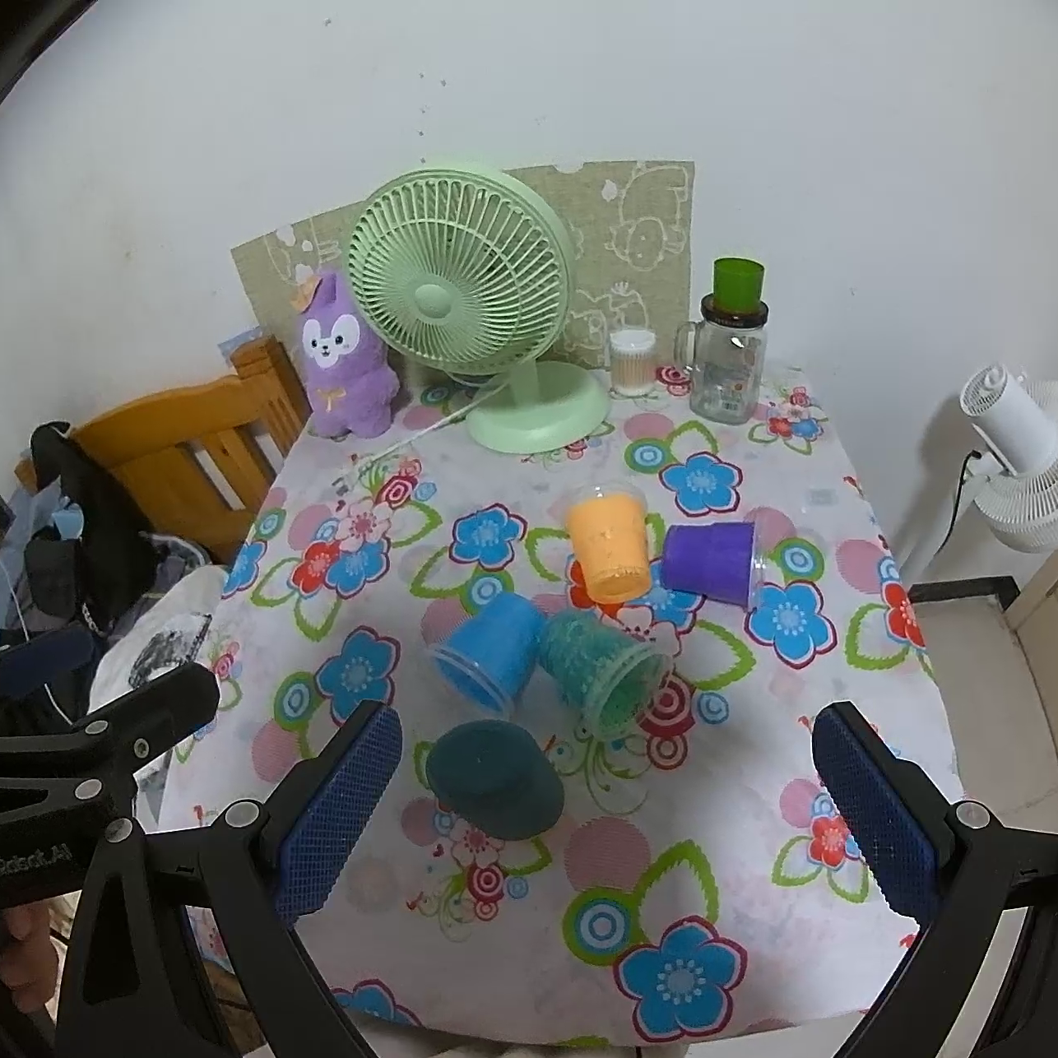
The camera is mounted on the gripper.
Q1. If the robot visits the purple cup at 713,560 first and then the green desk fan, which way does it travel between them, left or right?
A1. left

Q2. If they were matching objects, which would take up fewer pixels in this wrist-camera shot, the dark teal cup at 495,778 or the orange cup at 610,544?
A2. the orange cup

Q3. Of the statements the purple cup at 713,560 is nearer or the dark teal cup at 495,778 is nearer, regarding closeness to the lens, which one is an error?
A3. the purple cup is nearer

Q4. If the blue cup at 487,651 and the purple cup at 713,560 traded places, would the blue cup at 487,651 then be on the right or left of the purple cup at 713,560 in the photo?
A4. right

